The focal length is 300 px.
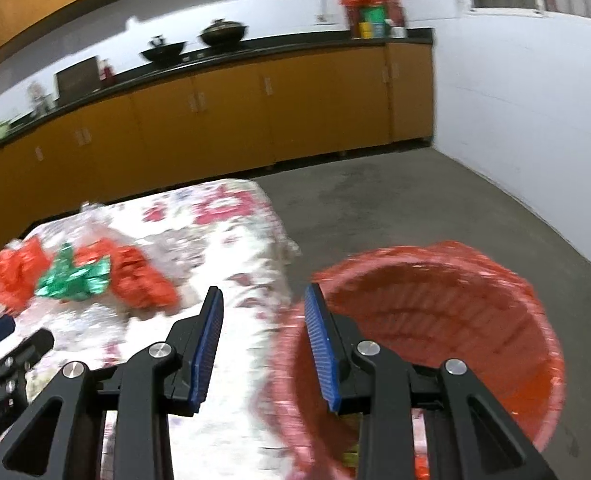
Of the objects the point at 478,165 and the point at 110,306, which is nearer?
the point at 110,306

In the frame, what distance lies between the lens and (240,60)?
54.86 inches

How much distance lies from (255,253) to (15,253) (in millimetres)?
350

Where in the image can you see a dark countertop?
[265,47]

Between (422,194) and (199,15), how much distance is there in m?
1.902

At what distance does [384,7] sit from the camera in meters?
1.569

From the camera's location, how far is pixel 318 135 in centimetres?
173.5

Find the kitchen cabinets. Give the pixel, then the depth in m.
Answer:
(245, 109), 1.552 m

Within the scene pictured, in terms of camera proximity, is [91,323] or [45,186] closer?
[91,323]

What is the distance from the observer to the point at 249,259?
1.166 ft

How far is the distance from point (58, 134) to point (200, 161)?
0.986 m

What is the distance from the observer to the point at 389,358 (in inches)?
2.95

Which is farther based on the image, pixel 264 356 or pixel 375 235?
pixel 375 235

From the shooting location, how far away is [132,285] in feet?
0.905

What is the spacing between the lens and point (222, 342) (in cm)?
25.7

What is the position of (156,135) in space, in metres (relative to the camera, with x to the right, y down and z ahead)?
(-0.807, -0.607, 1.512)

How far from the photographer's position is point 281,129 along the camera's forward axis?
166.5 centimetres

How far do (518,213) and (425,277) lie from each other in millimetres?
1303

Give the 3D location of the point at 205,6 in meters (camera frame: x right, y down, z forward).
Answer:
(-0.598, -1.653, 1.546)
